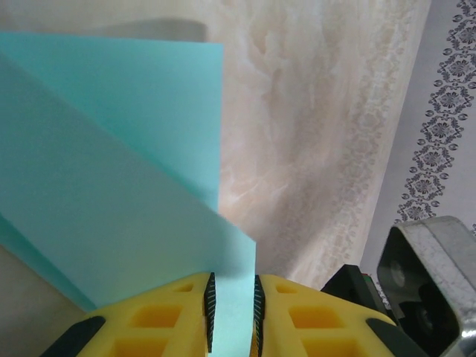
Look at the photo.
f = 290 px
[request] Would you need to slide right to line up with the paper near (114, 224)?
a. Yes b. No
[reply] b
